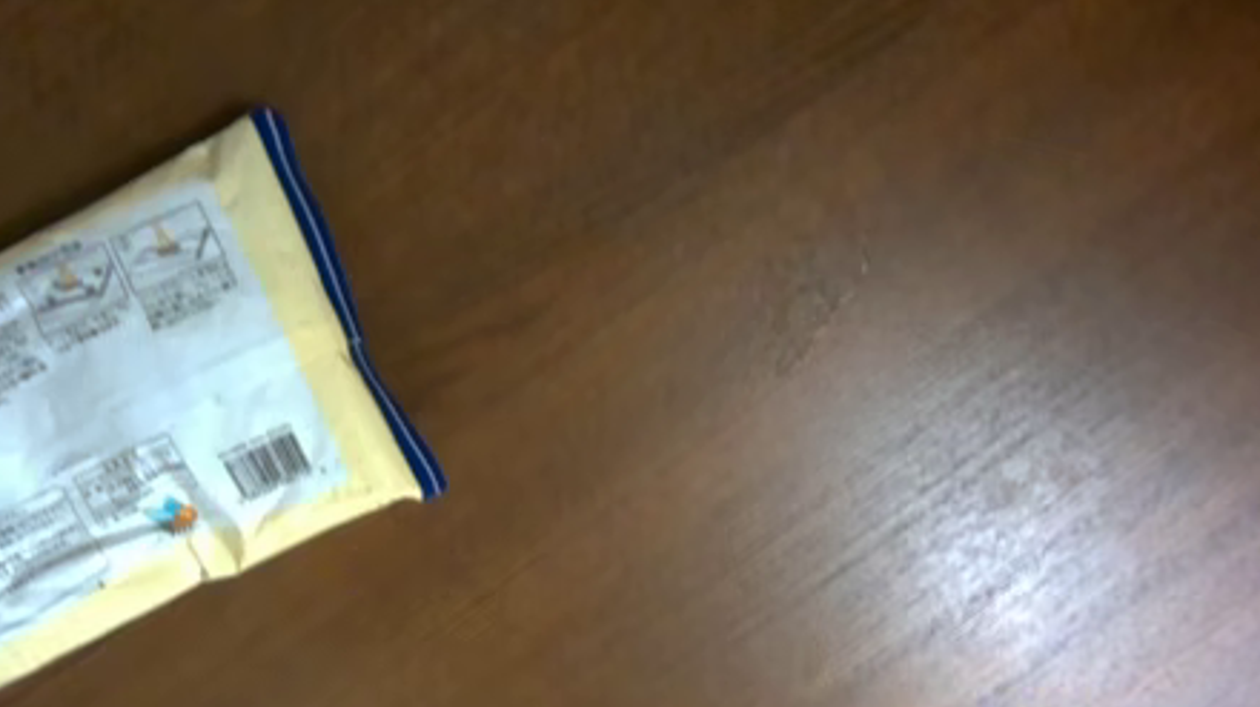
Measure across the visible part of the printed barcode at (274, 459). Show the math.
Real size ≈ 2.5 cm
Endpoints: (232, 479), (300, 448)
Size in pixels = √((300 − 232)² + (479 − 448)²) = 75 px
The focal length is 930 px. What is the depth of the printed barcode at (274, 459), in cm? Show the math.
Distance from the camera = focal length × real size ÷ size in pixels = 930 × 2.5 ÷ 75 = 31.0 cm
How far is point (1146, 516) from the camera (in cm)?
36.8
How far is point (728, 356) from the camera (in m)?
0.341
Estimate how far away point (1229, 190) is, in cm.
34.3
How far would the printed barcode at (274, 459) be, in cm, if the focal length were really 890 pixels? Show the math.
Distance from the camera = focal length × real size ÷ size in pixels = 890 × 2.5 ÷ 75 = 29.7 cm
